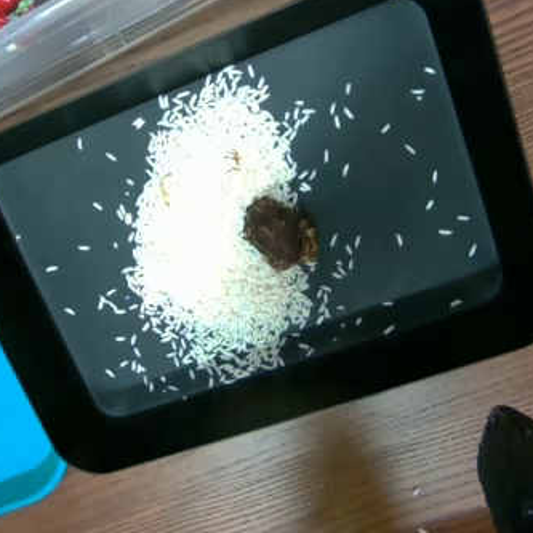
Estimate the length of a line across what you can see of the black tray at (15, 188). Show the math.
Real size ≈ 19.6 cm
Edges: (190, 50), (303, 412)
Size in pixels = sqrt((303 - 190)^2 + (412 - 50)^2) = 379 px
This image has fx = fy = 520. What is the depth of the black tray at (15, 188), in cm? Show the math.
Distance = focal length * real size / size in pixels = 520 * 19.6 / 379 = 26.9 cm
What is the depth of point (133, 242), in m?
0.290
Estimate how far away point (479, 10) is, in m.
0.216
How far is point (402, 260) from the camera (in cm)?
28.1
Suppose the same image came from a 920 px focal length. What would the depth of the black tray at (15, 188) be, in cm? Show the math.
Distance = focal length * real size / size in pixels = 920 * 19.6 / 379 = 47.6 cm
